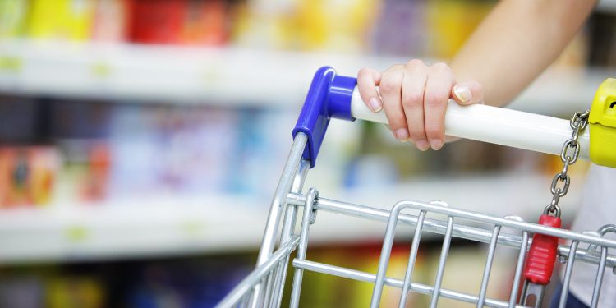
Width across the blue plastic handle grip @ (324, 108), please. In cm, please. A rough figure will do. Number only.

4

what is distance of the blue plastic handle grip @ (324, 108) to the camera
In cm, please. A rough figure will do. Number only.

76

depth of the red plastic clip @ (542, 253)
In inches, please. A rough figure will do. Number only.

27

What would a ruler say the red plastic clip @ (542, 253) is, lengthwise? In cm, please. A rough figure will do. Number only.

5

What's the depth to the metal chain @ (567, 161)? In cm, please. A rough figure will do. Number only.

69

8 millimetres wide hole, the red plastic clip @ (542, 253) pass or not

No

